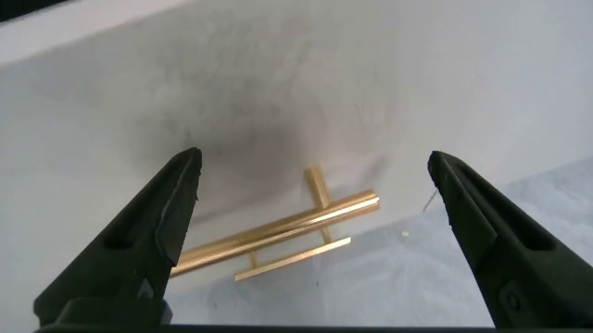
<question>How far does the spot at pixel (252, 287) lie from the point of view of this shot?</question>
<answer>56.1cm</answer>
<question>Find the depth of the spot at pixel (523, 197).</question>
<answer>54.0cm</answer>
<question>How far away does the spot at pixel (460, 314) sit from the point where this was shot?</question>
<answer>48.4cm</answer>
